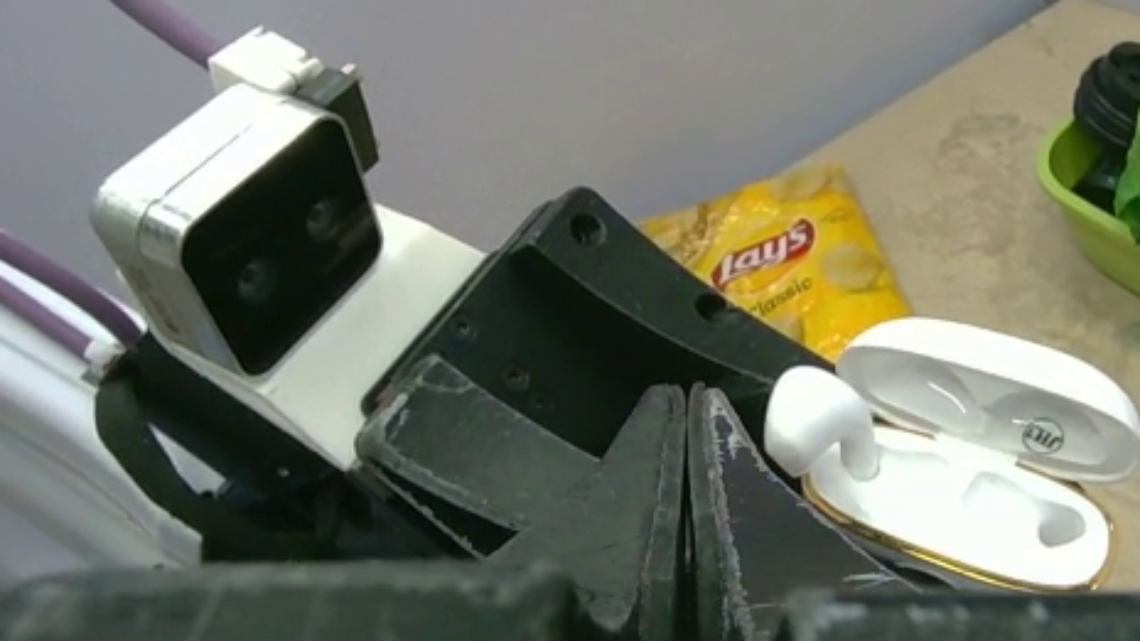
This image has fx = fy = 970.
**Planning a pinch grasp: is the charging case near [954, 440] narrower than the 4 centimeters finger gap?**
No

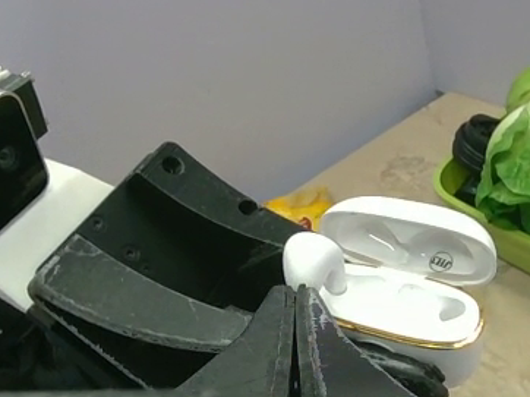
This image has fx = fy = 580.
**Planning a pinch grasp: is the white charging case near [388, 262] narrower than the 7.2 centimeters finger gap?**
Yes

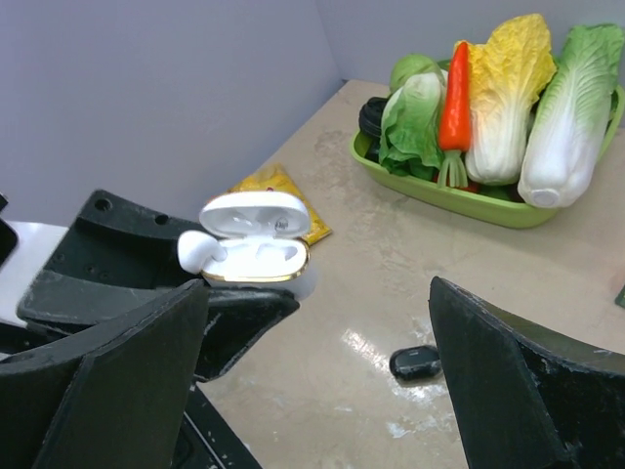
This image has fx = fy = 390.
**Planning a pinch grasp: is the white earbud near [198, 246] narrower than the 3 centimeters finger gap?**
Yes

